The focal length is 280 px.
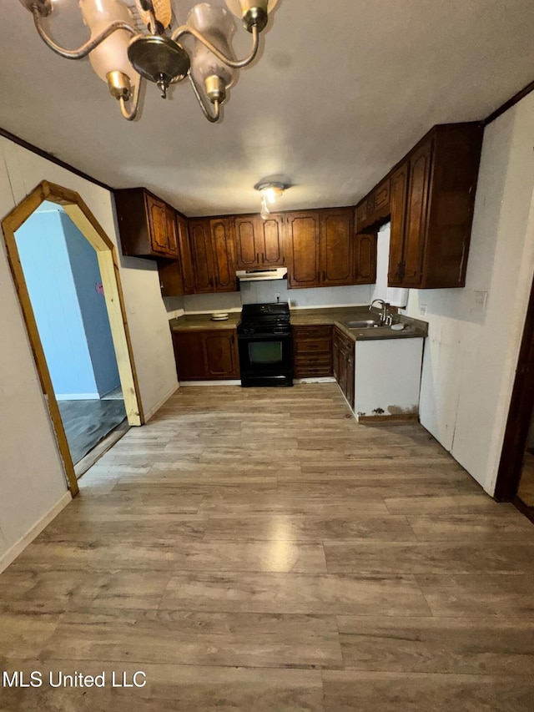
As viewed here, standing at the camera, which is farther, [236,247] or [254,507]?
[236,247]

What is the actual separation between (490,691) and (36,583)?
2.06 metres

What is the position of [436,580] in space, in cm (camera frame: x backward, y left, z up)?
(-138, -83, -110)

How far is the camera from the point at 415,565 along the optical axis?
1449 millimetres

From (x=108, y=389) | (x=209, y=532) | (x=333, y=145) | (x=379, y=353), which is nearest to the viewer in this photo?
(x=209, y=532)

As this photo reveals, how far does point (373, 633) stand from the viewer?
1185 millimetres

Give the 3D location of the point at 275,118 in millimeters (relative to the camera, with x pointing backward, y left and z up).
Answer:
(-1633, -51, 1387)

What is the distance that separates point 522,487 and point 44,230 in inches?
207

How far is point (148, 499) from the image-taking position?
2.01m

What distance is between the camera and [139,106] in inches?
56.4

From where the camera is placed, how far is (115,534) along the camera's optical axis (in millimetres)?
1734

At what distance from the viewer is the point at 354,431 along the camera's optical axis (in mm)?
2703

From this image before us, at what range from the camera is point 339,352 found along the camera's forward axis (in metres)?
3.54

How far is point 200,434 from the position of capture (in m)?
2.84

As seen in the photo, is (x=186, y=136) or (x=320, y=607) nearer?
(x=320, y=607)

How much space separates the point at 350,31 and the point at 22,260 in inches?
160

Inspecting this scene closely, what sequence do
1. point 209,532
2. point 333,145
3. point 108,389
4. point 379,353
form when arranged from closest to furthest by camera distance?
point 209,532 < point 333,145 < point 379,353 < point 108,389

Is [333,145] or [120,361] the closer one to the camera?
[333,145]

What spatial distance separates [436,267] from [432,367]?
3.05ft

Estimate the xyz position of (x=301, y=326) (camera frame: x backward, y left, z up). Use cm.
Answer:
(-384, -47, 40)

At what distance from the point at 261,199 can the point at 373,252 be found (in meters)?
1.71

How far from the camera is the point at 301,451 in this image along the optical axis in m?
2.46

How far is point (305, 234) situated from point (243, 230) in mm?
875
